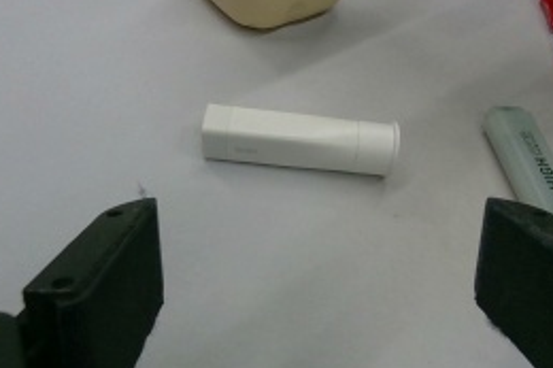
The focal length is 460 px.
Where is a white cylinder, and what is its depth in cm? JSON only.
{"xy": [254, 135], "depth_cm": 20.7}
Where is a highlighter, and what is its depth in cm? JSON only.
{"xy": [537, 179], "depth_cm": 21.7}
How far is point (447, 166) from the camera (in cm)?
23.5
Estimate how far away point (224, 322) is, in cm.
17.3
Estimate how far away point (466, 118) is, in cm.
26.1
